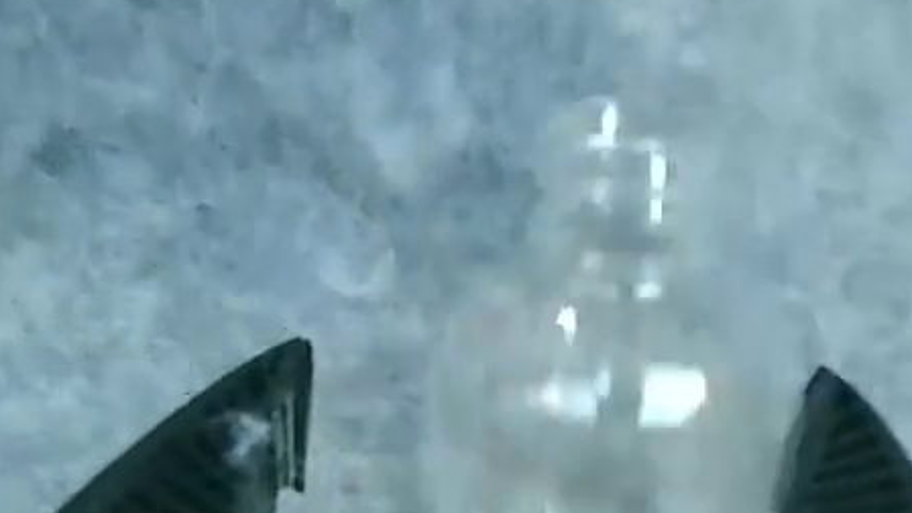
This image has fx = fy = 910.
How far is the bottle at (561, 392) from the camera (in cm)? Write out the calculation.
Physical size ≈ 4.4 cm
Opposite edges: (432, 392), (750, 392)
Size in the image = 750 - 432 = 318 px
Depth = focal length · physical size / size in the image = 910 · 4.4 / 318 = 12.6 cm
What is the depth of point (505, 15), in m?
0.108
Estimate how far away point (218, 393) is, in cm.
10.4
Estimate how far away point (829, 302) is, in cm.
12.1
